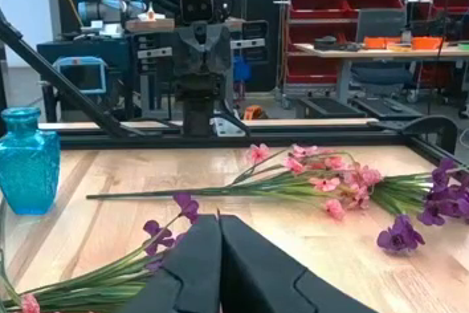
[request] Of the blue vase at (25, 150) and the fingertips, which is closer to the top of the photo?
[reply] the blue vase at (25, 150)
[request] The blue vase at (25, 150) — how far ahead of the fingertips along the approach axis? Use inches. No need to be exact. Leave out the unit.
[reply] 15
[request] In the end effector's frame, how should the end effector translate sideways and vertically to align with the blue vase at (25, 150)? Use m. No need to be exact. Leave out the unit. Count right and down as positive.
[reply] -0.19, 0.11
